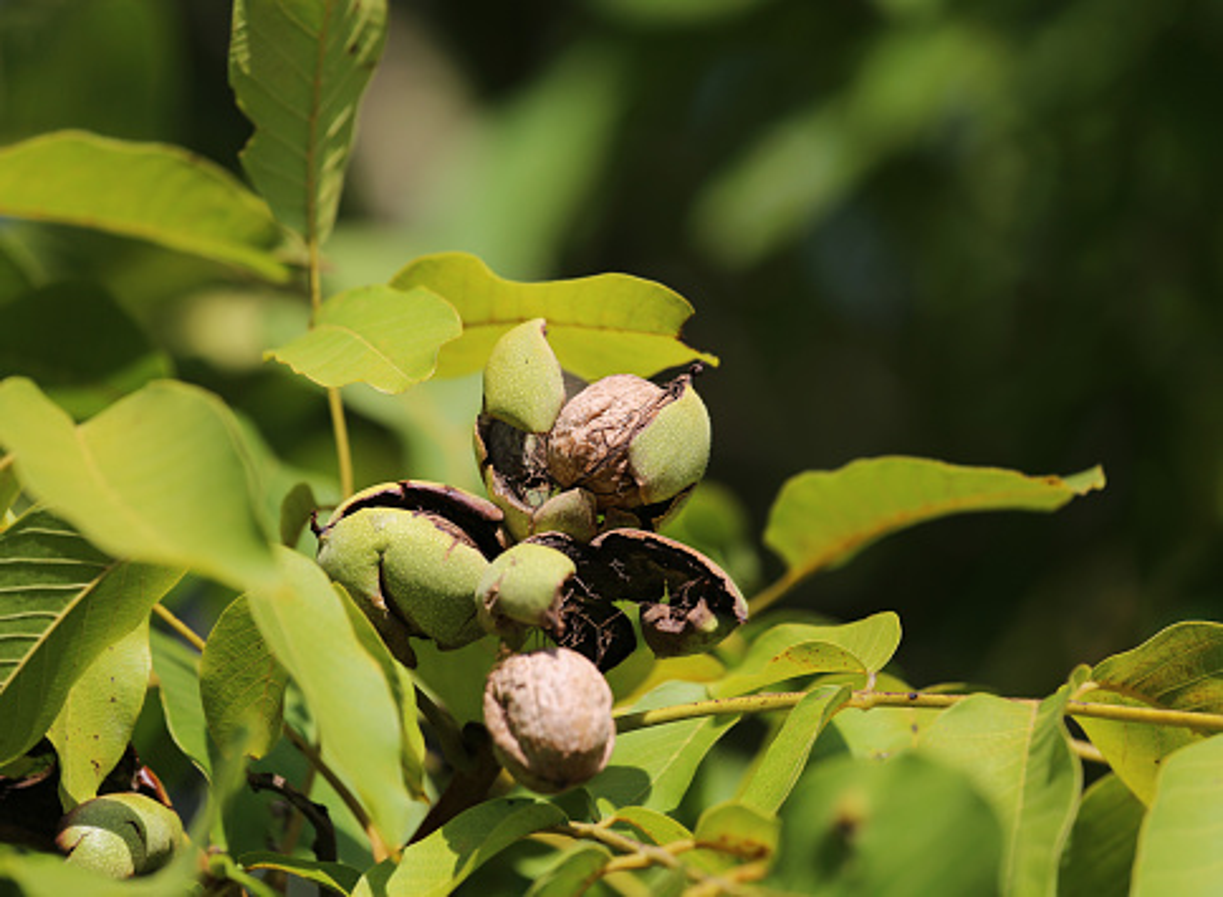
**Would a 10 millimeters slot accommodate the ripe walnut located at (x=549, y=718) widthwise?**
No.

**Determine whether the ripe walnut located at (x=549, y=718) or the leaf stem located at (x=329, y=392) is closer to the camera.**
I'd say the ripe walnut.

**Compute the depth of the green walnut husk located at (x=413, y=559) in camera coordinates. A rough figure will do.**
It's about 455 millimeters away.

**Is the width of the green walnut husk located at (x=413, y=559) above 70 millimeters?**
No.

